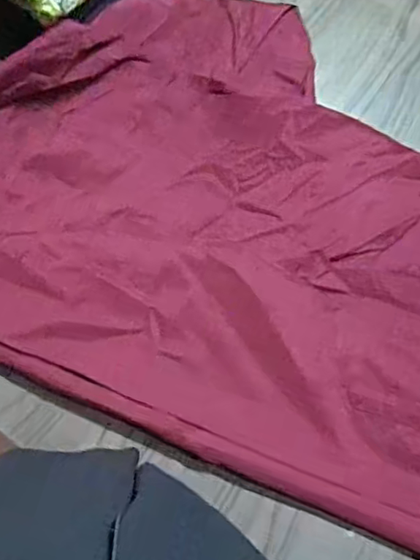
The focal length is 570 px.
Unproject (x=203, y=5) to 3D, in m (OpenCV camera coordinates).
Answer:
(-0.007, -0.273, 0.542)

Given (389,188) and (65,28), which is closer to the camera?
(65,28)

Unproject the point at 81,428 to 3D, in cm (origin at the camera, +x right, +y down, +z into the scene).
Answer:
(-11.6, 12.8, 52.1)

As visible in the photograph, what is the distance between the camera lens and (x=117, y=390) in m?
0.507

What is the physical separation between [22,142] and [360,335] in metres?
0.361

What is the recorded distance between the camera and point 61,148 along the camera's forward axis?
0.533 meters

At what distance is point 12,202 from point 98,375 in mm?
177

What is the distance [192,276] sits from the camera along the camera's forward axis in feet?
1.705

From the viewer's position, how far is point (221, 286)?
0.522m

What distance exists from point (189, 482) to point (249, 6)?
447 mm

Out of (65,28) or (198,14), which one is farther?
(198,14)

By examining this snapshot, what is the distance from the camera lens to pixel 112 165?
0.538 metres

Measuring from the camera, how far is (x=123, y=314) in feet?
1.671

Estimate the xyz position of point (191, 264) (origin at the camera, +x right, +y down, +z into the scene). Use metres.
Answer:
(-0.018, -0.017, 0.521)

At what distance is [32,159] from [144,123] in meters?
0.114

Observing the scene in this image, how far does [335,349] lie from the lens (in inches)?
21.21

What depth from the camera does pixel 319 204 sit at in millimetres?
535

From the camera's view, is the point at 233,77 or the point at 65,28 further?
the point at 233,77

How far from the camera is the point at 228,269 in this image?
523 mm

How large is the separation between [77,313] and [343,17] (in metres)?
0.399

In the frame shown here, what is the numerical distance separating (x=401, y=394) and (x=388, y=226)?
0.487 ft
